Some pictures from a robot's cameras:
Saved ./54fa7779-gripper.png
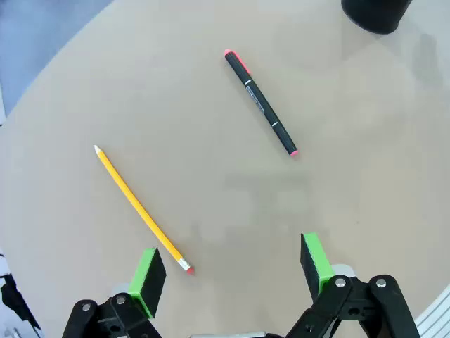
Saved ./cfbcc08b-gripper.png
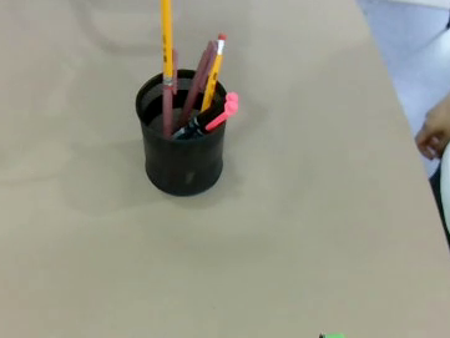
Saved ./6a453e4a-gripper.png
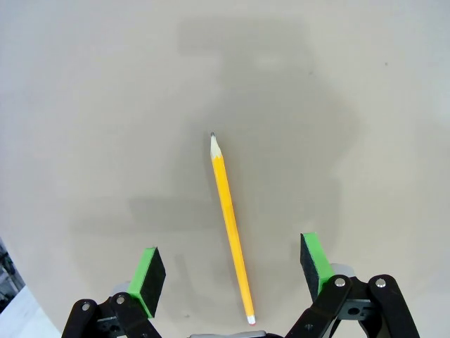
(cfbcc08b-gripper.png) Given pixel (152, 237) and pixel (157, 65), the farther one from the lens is pixel (157, 65).
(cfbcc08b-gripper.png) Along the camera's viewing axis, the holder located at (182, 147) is 39.3 centimeters out.
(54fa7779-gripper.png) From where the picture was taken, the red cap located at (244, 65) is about 26.4 centimeters away.
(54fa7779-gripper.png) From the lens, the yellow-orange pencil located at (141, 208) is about 26.0 centimeters away.
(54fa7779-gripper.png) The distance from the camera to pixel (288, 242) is 23.8 centimeters.
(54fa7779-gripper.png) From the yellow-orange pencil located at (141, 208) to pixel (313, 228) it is 17.7 centimeters.
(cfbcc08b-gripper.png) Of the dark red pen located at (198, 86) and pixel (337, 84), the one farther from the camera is pixel (337, 84).
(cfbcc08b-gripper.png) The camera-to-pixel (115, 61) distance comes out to 55.8 centimeters.
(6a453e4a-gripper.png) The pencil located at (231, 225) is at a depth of 17.7 centimeters.
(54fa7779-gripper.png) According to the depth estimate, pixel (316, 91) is 24.8 centimeters from the camera.
